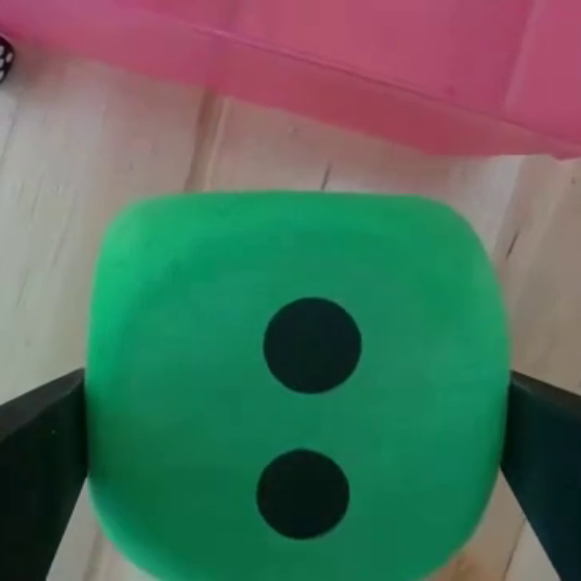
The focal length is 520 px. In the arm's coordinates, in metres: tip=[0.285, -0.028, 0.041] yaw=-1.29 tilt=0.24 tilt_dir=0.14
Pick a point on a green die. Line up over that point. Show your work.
Green die: pixel (297, 389)
Going straight down, the gripper lands at: (294, 385)
Error right in the image ≈ -0.002 m
Error up in the image ≈ 0.005 m
Image right, in the arm's axes = (cos(yaw), sin(yaw)) = (cos(-1.29), sin(-1.29)) = (0.277, -0.961)
Image up, in the arm's axes = (-sin(yaw), cos(yaw)) = (0.961, 0.277)
Move = error right × image right + error up × image up = -0.002 × (0.277, -0.961) + 0.005 × (0.961, 0.277) = (0.004, 0.003) m
Goal = tip + move = (0.285, -0.028) + (0.004, 0.003) = (0.289, -0.025) m
Distance to move = √(0.004² + 0.003²) = 0.005 m
Lined up already (within 0.02 m)? 0.005 < 0.02, so yes
